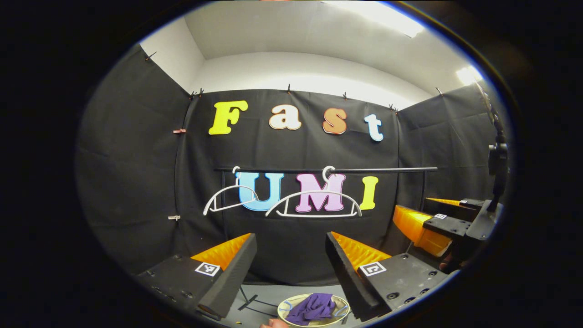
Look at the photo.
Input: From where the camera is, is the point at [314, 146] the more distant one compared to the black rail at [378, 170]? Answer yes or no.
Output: yes
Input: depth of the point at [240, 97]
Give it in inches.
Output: 40.9 in
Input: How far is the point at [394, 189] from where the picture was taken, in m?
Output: 1.067 m
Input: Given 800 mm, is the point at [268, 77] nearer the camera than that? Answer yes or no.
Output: no
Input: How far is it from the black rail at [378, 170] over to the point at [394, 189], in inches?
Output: 37.3 in
